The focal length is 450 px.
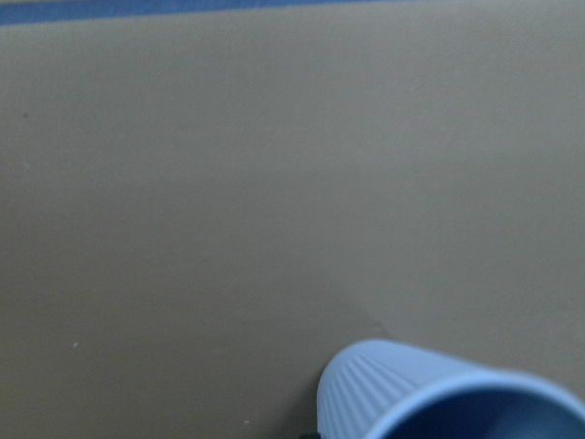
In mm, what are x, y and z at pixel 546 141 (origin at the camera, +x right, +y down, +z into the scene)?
(124, -38, 220)

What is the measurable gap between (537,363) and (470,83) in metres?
0.142

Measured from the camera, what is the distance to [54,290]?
21.3 cm

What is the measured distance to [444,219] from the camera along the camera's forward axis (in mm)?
219

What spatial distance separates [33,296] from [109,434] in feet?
0.246

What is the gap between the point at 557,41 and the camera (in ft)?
0.719

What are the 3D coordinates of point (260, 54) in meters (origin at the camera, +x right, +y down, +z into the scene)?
(-0.015, -0.078, 0.214)

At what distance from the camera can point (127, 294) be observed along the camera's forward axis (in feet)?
0.703

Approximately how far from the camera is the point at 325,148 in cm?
21.6

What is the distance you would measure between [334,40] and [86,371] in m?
0.197

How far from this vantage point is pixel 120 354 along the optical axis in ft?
0.705

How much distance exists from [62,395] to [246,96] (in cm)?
16.7

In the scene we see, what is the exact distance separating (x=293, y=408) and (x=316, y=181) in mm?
111

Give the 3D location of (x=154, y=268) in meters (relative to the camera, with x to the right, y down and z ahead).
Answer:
(-0.066, 0.023, 0.214)

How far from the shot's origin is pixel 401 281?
21.9cm

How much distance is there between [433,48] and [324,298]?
0.432ft

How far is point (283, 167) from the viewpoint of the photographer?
21.6 centimetres

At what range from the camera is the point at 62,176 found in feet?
0.695
